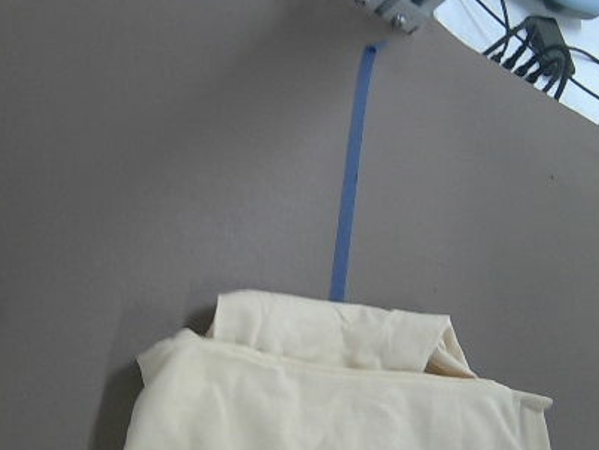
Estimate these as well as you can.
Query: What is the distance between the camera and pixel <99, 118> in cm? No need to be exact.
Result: 35 cm.
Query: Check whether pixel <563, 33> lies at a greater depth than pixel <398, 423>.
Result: Yes.
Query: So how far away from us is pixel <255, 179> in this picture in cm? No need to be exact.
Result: 39 cm.
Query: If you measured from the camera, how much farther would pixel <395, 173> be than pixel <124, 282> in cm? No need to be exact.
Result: 13 cm.
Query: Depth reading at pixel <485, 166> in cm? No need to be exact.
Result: 51 cm.
